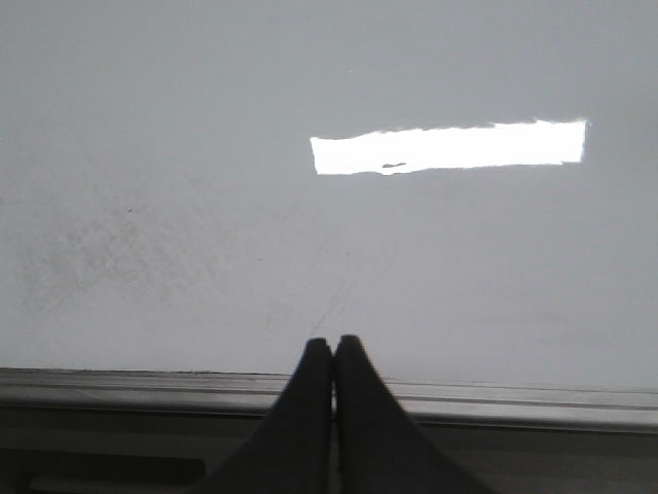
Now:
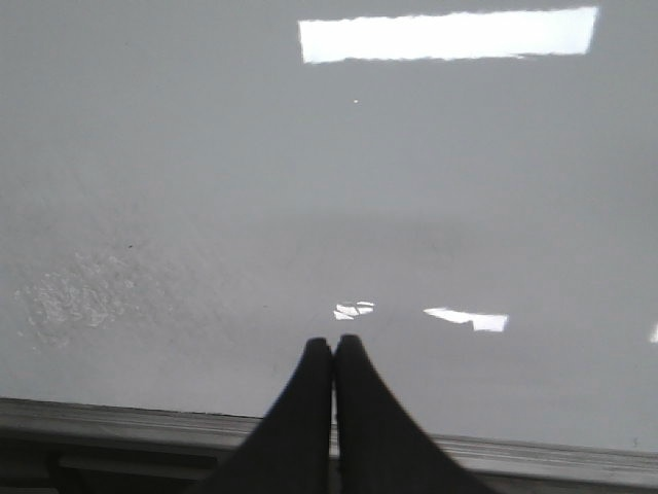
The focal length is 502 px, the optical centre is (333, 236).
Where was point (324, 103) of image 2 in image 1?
[321, 72]
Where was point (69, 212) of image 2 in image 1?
[74, 182]
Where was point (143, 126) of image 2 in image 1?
[153, 102]
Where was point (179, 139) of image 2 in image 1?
[185, 111]
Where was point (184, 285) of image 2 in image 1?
[180, 243]
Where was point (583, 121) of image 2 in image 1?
[564, 70]
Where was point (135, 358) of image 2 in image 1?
[123, 318]
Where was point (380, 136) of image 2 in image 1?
[374, 96]
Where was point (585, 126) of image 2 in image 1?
[567, 74]
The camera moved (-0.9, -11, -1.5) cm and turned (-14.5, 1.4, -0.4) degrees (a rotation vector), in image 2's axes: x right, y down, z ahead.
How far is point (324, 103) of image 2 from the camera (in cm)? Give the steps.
Same point in image 1: (321, 72)
Lens distortion: small
With the camera's turn undone = (321, 72) rotated by (14.5, -1.4, 0.4) degrees = (308, -85)
Shift in y = -85 − 103 = -188 px
Pixels from centre = -85 − 236 = -321 px
Depth = (focal length × move down − pixels from centre × move ahead) / shift = (502 × (-11) − (-321) × (-1.5)) / (-188) = (-5522 − 481.5) / (-188) = -6003.5 / (-188) = 31.9 cm
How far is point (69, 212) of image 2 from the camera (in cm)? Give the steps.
Same point in image 1: (74, 182)
Lens distortion: small
With the camera's turn undone = (74, 182) rotated by (14.5, -1.4, 0.4) degrees = (42, 43)
Shift in y = 43 − 212 = -169 px
Pixels from centre = 43 − 236 = -193 px
Depth = (focal length × move down − pixels from centre × move ahead) / shift = (502 × (-11) − (-193) × (-1.5)) / (-169) = (-5522 − 289.5) / (-169) = -5811.5 / (-169) = 34.4 cm
